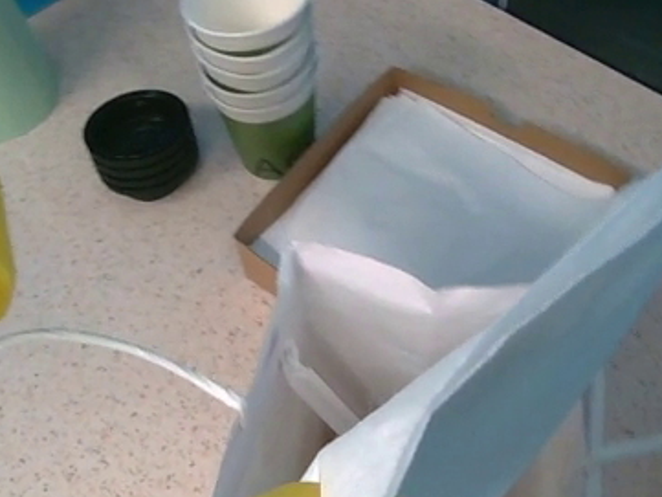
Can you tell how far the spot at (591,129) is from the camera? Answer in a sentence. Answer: From where the picture was taken, the spot at (591,129) is about 62.8 cm away.
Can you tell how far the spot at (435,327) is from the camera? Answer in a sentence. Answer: From where the picture was taken, the spot at (435,327) is about 26.9 cm away.
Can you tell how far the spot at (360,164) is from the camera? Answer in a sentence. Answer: From where the picture was taken, the spot at (360,164) is about 57.5 cm away.
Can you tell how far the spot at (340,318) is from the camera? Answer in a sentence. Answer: From where the picture was taken, the spot at (340,318) is about 28.3 cm away.
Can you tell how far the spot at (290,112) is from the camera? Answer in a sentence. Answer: From where the picture was taken, the spot at (290,112) is about 53.5 cm away.
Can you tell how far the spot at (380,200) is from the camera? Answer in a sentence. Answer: From where the picture was taken, the spot at (380,200) is about 55.4 cm away.
